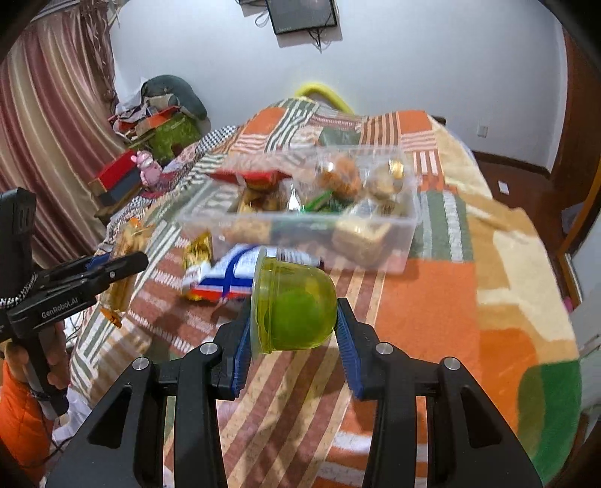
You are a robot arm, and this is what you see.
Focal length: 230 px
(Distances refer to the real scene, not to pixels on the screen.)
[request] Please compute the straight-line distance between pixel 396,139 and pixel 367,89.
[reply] 102.6 cm.
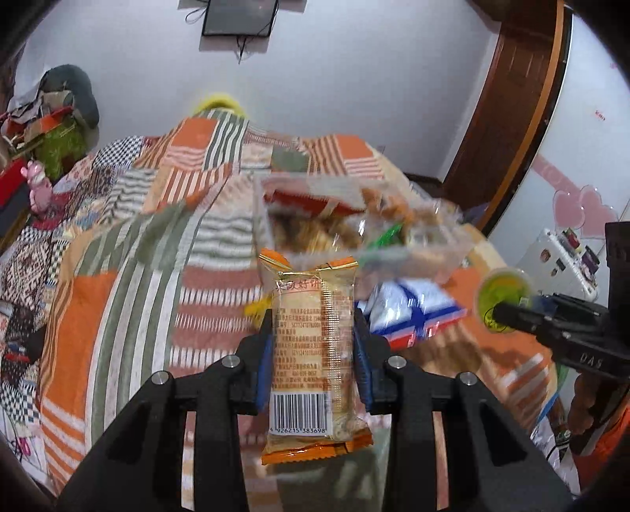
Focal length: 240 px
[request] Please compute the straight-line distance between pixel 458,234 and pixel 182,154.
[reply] 65.0 cm.
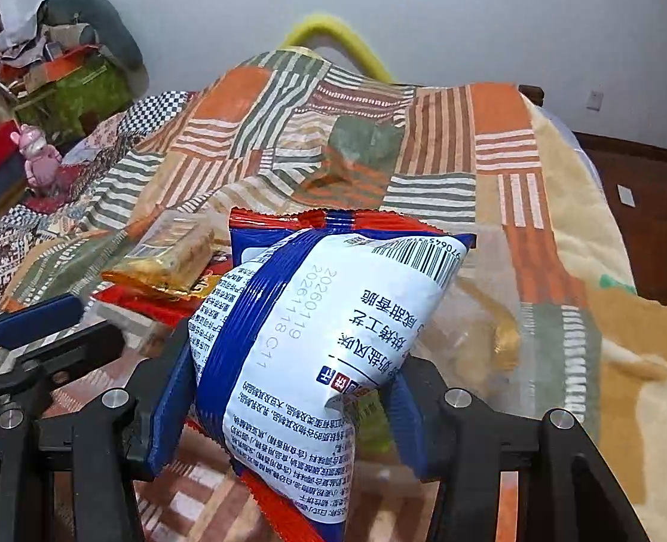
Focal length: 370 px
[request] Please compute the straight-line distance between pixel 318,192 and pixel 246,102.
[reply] 30.5 cm.
